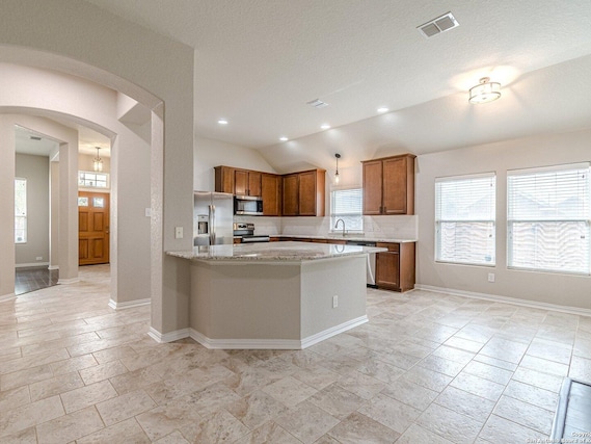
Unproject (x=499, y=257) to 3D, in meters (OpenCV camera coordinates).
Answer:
(3.24, 0.57, 5.03)

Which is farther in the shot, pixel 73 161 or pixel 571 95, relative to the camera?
pixel 73 161

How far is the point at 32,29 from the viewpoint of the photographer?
2.24m

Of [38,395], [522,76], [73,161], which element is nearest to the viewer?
[38,395]

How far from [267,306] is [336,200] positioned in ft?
15.2

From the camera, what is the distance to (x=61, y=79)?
3.69 m

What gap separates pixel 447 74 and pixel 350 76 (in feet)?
3.68

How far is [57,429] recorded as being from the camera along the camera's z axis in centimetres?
174

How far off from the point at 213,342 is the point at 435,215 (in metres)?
4.52

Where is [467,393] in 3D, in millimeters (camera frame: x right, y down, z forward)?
(1248, 1246, 2283)

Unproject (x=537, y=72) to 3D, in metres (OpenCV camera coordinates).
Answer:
(2.80, -1.74, 3.69)

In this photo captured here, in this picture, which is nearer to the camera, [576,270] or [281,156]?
[576,270]

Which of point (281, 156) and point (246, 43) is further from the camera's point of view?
point (281, 156)

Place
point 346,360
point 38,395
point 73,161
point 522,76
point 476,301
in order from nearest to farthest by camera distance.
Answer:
point 38,395 → point 346,360 → point 522,76 → point 476,301 → point 73,161

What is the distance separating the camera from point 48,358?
2658mm

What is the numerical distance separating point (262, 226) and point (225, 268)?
189 inches

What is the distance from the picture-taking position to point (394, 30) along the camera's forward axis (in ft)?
9.37

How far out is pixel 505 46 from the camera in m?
3.10

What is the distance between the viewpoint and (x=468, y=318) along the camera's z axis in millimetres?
4068

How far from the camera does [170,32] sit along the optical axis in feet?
9.44

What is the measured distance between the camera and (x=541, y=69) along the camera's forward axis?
363 centimetres

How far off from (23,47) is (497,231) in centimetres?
617

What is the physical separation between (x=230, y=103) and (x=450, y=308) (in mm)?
4451
